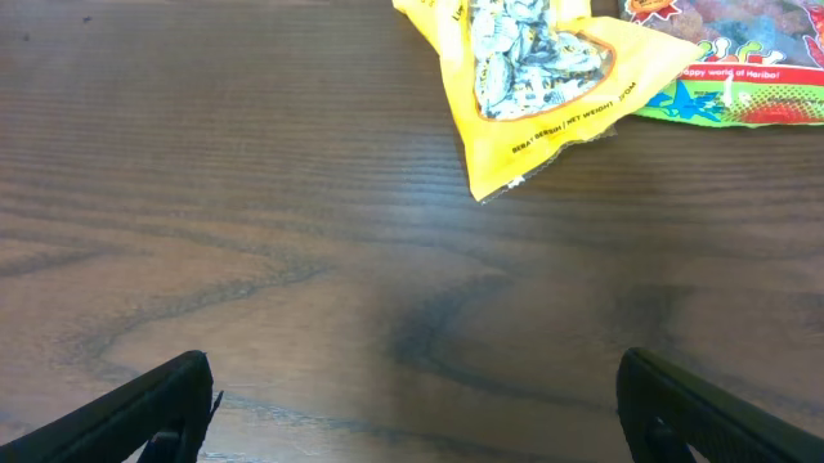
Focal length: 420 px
Which direction along each gripper axis, and how far, to get the fingertips on the yellow packet seen at (550, 70)? 6.3 cm to the right / 5.9 cm up / 12.8 cm forward
